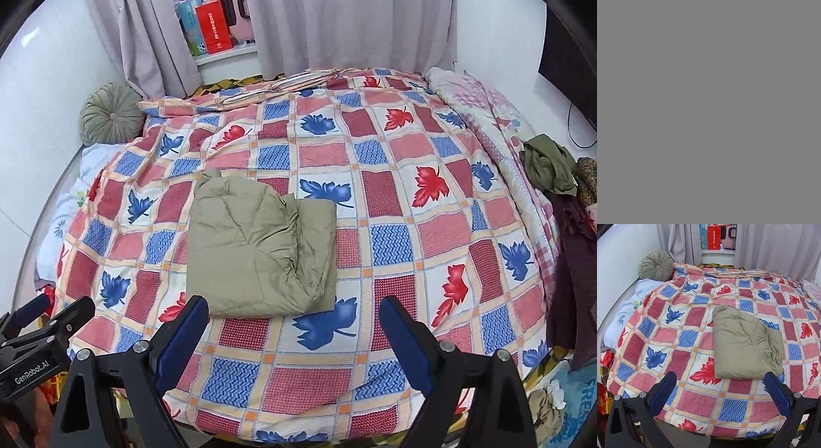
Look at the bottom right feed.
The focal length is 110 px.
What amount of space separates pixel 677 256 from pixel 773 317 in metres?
1.032

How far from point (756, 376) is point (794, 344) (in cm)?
36.5

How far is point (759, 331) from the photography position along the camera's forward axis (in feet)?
1.347

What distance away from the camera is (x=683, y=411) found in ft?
1.112

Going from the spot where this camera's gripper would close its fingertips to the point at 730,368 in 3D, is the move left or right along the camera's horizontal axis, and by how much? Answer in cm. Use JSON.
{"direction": "right", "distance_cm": 5.9}

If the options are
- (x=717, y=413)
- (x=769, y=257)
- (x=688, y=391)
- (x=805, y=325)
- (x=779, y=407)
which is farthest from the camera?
(x=769, y=257)

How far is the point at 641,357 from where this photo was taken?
482 mm

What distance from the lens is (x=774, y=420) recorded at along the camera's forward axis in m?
0.264

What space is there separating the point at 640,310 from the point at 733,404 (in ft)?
2.286

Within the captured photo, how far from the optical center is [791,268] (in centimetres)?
74.8

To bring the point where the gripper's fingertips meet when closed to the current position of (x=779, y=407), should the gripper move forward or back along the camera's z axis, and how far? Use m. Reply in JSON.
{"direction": "back", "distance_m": 0.068}

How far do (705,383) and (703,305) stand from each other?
1.473 ft

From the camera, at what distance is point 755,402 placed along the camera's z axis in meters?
0.340

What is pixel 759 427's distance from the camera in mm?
261

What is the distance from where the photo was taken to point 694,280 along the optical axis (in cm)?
77.9

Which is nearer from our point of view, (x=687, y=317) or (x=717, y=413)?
(x=717, y=413)

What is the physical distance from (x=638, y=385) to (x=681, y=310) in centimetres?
49.1

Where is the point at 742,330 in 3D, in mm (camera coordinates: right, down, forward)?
(137, -25, 416)

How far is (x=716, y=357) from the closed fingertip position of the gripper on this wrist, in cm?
27.8

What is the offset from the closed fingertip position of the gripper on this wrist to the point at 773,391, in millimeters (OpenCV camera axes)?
(47, 11, -50)

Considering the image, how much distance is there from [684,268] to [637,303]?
499 mm

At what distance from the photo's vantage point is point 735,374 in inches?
13.48

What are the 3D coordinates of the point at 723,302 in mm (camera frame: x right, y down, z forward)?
(87, -212, 650)

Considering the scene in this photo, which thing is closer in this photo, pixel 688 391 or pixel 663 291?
pixel 688 391

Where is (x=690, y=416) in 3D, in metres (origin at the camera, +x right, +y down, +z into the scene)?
(-0.083, 0.310, 0.325)

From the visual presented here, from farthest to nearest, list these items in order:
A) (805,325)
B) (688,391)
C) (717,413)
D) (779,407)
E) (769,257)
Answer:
(769,257) > (805,325) > (688,391) > (717,413) > (779,407)

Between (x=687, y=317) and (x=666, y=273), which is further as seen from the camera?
(x=666, y=273)
